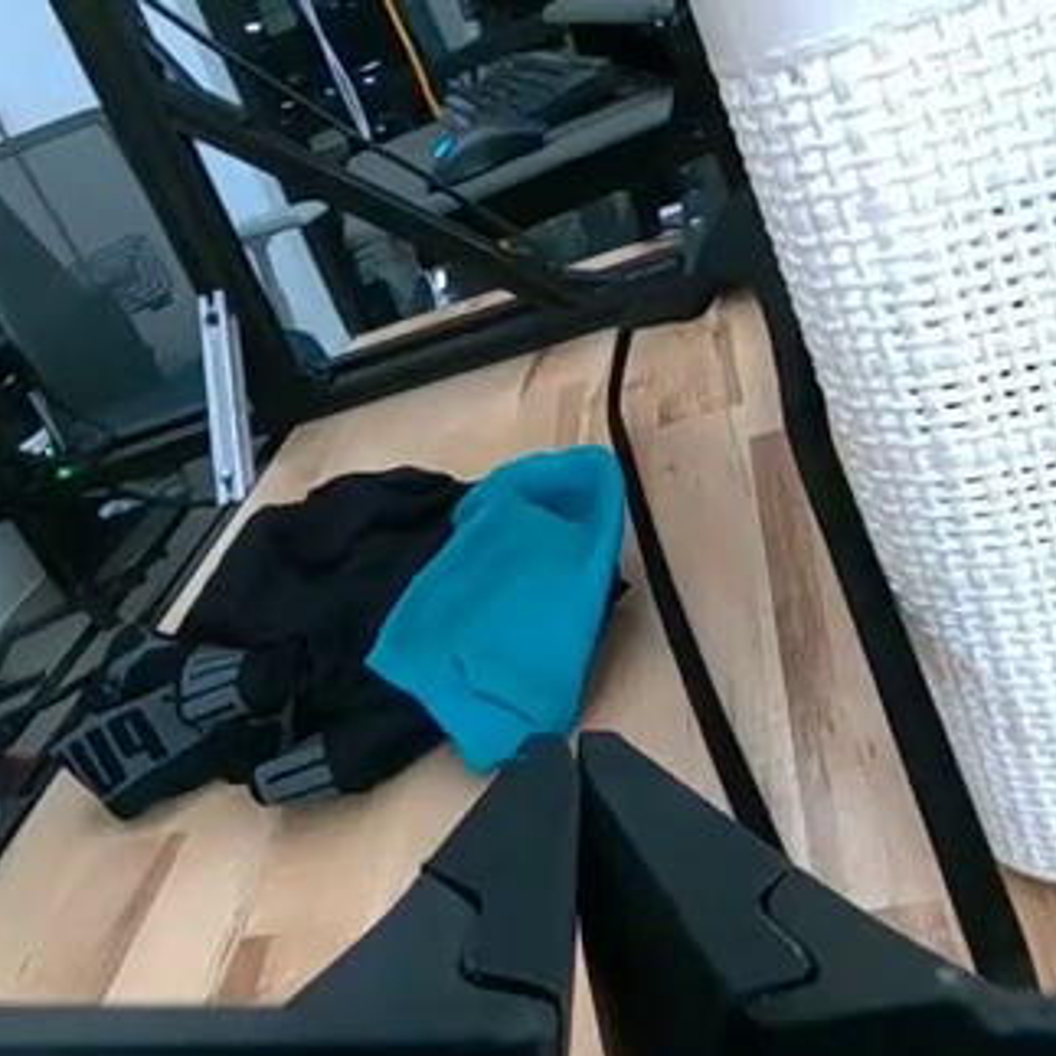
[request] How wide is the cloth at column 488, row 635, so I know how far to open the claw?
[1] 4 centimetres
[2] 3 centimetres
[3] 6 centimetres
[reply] 3
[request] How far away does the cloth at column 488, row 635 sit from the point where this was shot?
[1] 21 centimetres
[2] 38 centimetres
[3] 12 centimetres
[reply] 2
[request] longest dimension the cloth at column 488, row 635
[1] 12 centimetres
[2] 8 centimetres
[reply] 1
